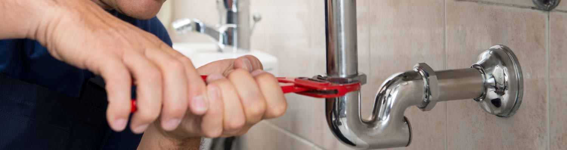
If I set the escutcheon plate beside the pipe joint nut @ (344, 79), which one is bigger?
Answer:
the escutcheon plate
What's the range from the camera to the escutcheon plate?
Answer:
roughly 86.3 cm
Measure the escutcheon plate @ (500, 81) to the pipe joint nut @ (344, 79), straight line.
Answer:
roughly 18.7 cm
what's the real distance the red pipe wrench @ (307, 87) to the white sink basin @ (214, 55)
Answer:
roughly 73.1 cm
Which is more close to camera, the white sink basin or the red pipe wrench?
Answer:
the red pipe wrench
